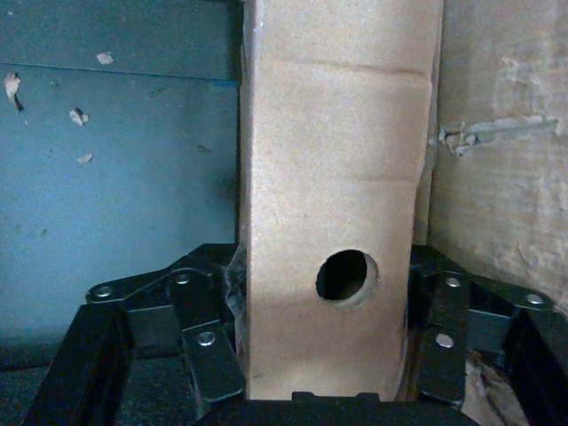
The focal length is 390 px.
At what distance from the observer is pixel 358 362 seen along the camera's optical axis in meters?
0.12

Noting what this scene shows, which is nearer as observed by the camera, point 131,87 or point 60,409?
point 60,409

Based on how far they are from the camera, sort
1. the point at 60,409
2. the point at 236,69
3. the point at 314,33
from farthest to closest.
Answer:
the point at 236,69
the point at 314,33
the point at 60,409

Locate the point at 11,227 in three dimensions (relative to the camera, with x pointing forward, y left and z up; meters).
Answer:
(0.238, 0.166, -0.009)

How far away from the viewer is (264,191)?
0.11 m

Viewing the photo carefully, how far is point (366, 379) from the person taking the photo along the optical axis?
12.3 cm

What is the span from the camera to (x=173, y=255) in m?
0.26

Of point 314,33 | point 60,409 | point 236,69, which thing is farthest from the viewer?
point 236,69

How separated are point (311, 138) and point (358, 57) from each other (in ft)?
0.09

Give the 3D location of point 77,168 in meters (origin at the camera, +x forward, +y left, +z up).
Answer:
(0.238, 0.126, 0.027)

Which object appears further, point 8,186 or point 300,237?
point 8,186

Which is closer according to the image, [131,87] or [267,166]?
[267,166]

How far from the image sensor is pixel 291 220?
0.366ft

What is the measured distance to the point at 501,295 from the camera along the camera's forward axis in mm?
108

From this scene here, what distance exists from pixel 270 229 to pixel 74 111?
18.1 centimetres

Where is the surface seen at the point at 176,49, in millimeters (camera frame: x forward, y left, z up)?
(223, 62, 94)

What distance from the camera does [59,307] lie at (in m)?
0.25

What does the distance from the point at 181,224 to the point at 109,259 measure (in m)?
0.05

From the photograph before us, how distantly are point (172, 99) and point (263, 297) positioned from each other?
0.17 metres

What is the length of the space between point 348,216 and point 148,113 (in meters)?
0.17

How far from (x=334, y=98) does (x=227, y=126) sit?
0.15m

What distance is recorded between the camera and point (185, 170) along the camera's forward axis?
252 mm

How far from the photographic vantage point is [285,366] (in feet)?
0.38
